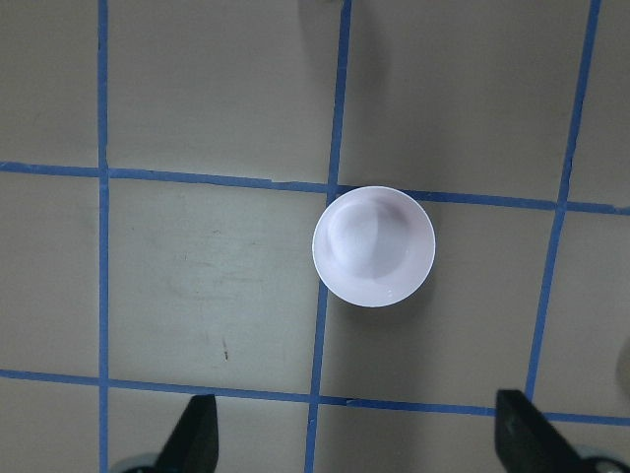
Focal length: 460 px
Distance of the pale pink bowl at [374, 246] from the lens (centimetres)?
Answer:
48.0 centimetres
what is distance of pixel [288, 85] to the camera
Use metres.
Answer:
0.457 metres
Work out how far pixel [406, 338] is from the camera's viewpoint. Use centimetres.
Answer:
50.5 centimetres
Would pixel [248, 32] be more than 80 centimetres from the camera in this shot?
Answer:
no
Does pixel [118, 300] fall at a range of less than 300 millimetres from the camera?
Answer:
no
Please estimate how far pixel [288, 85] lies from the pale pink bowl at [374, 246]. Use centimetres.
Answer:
18.4 centimetres
